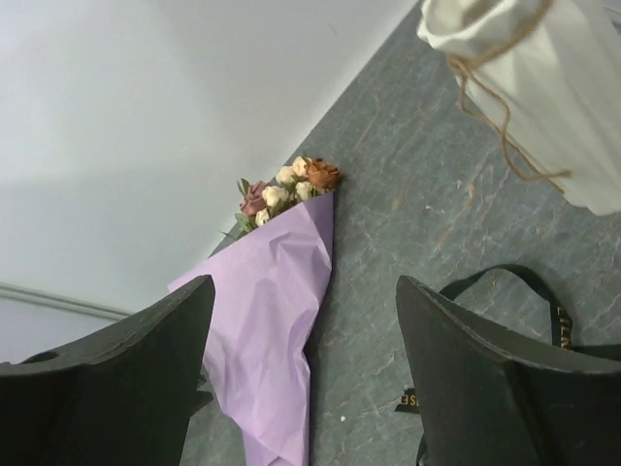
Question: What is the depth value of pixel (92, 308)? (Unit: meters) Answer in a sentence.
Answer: Pixel (92, 308) is at a depth of 1.090 meters.

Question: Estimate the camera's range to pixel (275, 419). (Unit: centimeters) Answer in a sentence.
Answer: From the lens, pixel (275, 419) is about 51.4 centimeters away.

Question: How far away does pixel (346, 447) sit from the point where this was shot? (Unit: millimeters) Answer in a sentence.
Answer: Pixel (346, 447) has a depth from the camera of 452 millimeters.

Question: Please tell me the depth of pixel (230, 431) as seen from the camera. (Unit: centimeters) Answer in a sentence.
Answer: From where the picture was taken, pixel (230, 431) is about 65.2 centimeters away.

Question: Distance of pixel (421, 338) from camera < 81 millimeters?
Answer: no

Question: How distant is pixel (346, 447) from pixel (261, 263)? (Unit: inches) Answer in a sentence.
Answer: The vector from pixel (261, 263) to pixel (346, 447) has a length of 11.0 inches.

